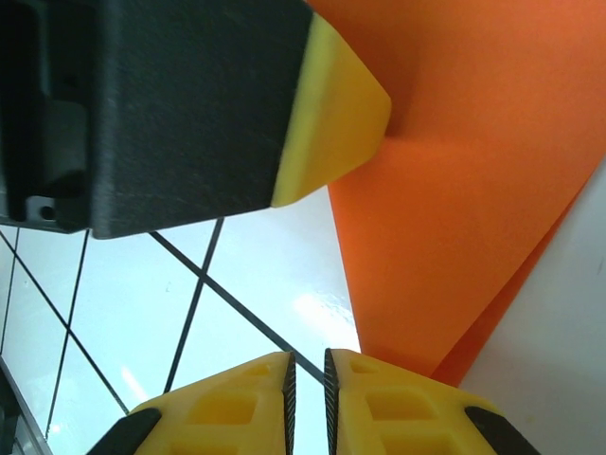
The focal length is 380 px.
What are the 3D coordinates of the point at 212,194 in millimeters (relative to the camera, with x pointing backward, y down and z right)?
(-68, -7, -16)

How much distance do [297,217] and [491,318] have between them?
6.6 cm

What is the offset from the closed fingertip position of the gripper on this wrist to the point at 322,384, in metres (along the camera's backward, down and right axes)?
(-0.032, 0.017, 0.005)

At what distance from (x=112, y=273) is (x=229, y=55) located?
0.583 feet

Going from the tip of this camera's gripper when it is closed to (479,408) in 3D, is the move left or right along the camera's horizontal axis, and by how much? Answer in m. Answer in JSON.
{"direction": "right", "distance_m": 0.028}

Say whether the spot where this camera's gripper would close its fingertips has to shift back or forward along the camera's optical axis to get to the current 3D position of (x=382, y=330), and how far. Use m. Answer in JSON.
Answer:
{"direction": "forward", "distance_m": 0.017}

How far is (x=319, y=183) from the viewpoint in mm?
79

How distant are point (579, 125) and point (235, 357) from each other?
0.434 ft

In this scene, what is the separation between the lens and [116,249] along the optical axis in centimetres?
19.7

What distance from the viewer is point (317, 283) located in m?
0.124

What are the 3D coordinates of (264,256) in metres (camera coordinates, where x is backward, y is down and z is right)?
(-0.137, 0.009, -0.014)

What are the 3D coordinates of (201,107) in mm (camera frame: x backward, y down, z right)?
(-60, -20, -16)

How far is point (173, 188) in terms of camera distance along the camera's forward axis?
6.4 cm

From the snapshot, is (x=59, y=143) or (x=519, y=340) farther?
(x=519, y=340)

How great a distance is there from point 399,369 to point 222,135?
5.8cm

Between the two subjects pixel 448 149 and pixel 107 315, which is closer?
pixel 448 149

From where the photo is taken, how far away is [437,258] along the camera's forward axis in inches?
3.95

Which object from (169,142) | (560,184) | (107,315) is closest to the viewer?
(169,142)

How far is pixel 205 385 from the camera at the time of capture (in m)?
0.072

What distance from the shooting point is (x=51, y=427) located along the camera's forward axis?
0.259 metres

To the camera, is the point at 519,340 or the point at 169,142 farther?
the point at 519,340

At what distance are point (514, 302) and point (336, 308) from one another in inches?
2.01

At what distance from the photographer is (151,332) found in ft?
0.595

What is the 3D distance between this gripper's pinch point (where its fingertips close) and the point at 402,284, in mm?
35

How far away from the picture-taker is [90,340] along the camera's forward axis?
0.219 metres

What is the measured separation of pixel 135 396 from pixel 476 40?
8.31 inches

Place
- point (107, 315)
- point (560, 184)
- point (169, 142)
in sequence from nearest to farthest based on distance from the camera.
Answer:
point (169, 142)
point (560, 184)
point (107, 315)
